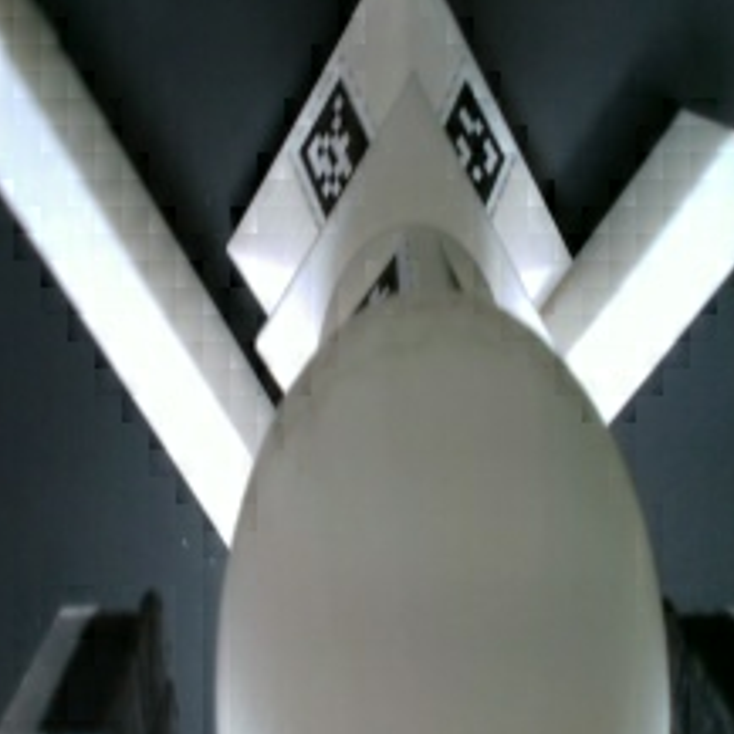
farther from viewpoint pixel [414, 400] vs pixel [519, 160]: pixel [519, 160]
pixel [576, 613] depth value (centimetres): 6
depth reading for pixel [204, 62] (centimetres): 18
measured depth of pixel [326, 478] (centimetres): 7
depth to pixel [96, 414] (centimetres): 21
